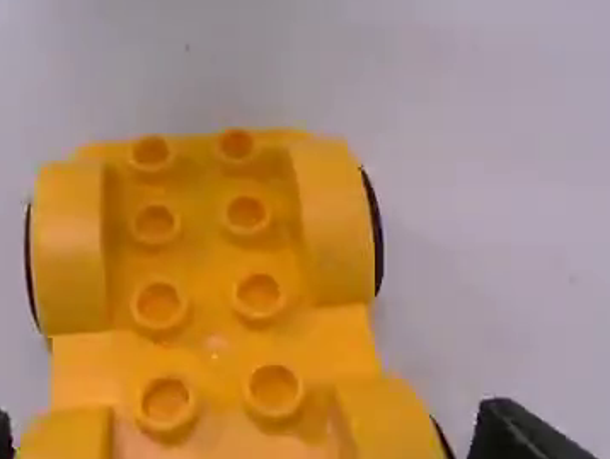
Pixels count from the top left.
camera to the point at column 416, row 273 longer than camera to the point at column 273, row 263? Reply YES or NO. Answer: YES
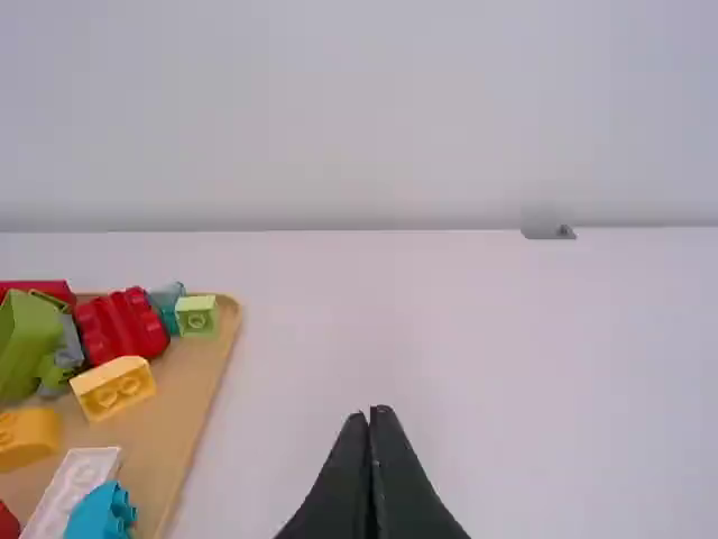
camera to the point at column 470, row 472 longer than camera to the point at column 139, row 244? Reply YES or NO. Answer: NO
